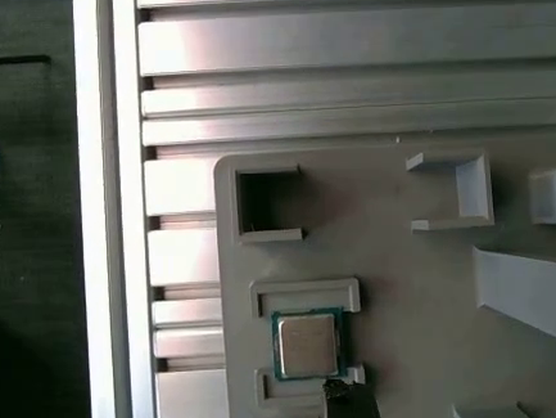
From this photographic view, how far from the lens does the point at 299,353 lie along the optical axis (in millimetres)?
267

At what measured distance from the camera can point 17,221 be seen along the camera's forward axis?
117.9 centimetres

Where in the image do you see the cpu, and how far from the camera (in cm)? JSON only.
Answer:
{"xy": [308, 344], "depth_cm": 26.7}

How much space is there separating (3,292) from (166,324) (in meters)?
1.040

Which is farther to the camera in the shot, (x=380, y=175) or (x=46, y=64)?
(x=46, y=64)

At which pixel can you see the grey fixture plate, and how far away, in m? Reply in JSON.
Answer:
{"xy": [423, 311], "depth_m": 0.277}

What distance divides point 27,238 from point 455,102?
1114mm

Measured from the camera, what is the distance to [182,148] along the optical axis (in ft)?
0.974

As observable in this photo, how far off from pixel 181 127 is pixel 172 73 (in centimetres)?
3.2

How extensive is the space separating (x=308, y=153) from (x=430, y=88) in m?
0.081

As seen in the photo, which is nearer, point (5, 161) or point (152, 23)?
point (152, 23)

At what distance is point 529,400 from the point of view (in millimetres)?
273

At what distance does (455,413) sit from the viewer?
0.273m

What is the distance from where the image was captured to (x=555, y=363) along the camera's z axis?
0.273 meters

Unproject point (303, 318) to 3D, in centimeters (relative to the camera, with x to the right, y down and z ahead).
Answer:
(1.4, 5.7, 26.7)

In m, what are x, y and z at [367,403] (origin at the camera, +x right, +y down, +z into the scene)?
(0.025, 0.054, 0.141)

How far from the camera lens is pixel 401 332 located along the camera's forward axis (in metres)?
0.278

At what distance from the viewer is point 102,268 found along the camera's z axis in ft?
0.967
